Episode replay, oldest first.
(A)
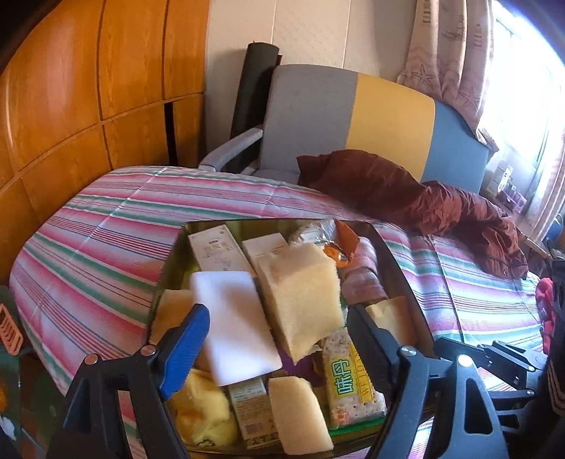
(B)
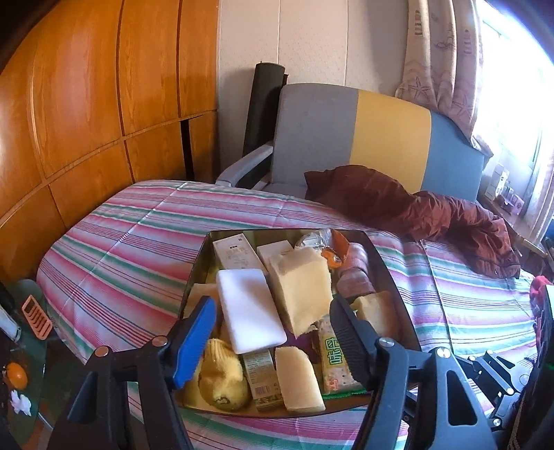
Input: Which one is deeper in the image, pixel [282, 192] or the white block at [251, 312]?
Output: pixel [282, 192]
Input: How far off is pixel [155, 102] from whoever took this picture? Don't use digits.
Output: seventy-two centimetres
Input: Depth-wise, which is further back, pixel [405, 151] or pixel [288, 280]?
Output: pixel [405, 151]
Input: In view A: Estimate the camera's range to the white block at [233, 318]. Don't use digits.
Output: seventeen centimetres
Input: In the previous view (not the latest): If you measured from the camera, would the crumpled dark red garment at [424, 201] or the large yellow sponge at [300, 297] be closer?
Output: the large yellow sponge
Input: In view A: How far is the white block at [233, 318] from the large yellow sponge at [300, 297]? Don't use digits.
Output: six centimetres
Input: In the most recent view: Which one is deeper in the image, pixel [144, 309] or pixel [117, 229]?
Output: pixel [117, 229]
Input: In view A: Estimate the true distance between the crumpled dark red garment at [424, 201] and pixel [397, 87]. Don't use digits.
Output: seventy-three centimetres
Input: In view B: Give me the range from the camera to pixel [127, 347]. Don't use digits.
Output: twenty-two centimetres
